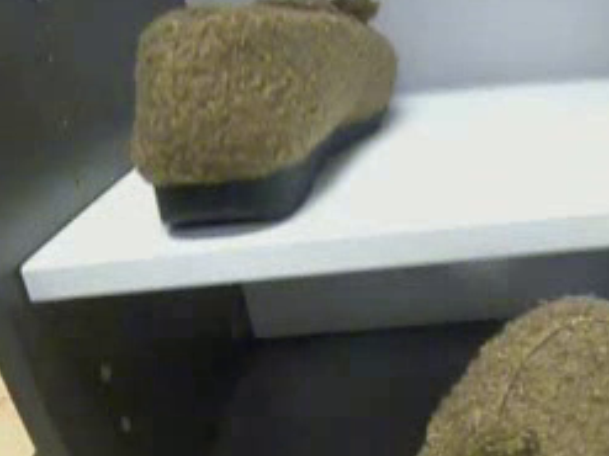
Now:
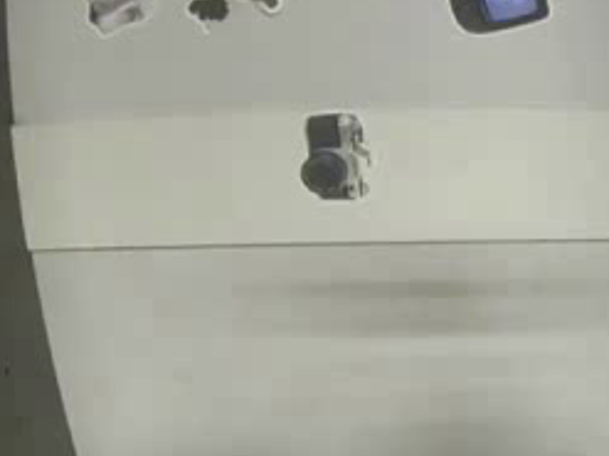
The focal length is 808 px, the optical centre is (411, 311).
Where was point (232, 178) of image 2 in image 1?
out of view
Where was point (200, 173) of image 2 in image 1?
out of view
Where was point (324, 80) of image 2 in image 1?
out of view
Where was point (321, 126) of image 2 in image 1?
out of view
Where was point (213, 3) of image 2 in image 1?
out of view
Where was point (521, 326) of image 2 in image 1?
out of view
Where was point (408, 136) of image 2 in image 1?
out of view
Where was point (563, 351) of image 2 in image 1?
out of view
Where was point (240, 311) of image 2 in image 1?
out of view
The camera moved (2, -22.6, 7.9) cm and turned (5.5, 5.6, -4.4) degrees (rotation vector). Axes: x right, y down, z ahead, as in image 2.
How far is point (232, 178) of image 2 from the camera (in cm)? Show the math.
In image 1: out of view, so can't triangulate
Estimated depth ≈ 36.5 cm
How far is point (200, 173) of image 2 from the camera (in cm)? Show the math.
In image 1: out of view, so can't triangulate
Estimated depth ≈ 36.3 cm
